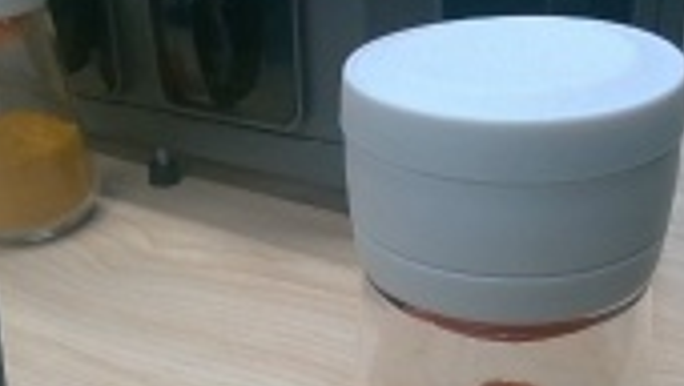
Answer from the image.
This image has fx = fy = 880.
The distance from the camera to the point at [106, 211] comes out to 471 mm.
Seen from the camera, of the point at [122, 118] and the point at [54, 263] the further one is the point at [122, 118].
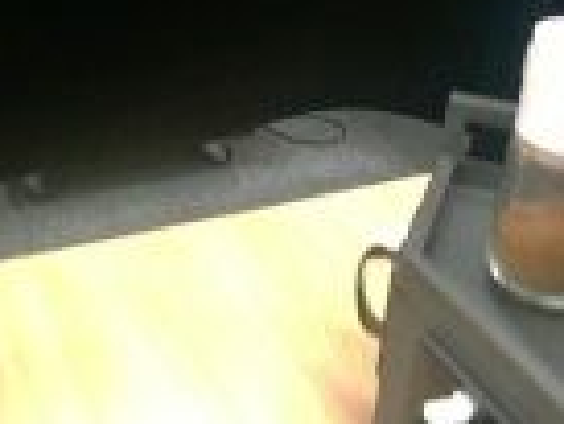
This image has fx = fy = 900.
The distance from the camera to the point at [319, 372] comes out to 616 mm.
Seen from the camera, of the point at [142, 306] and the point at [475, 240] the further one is the point at [142, 306].
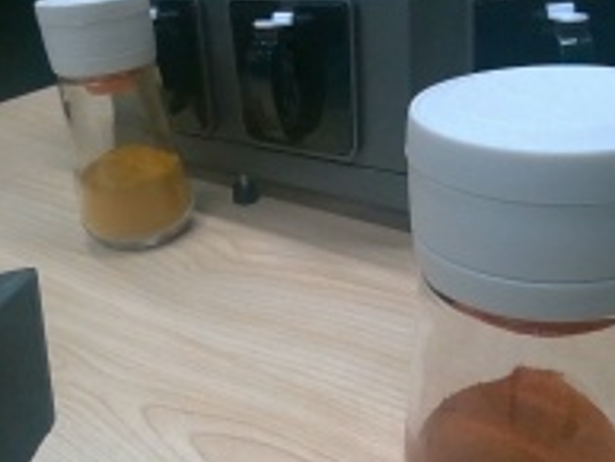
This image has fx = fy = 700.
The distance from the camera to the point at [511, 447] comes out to 168 mm.
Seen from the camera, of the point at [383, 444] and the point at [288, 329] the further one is the point at [288, 329].
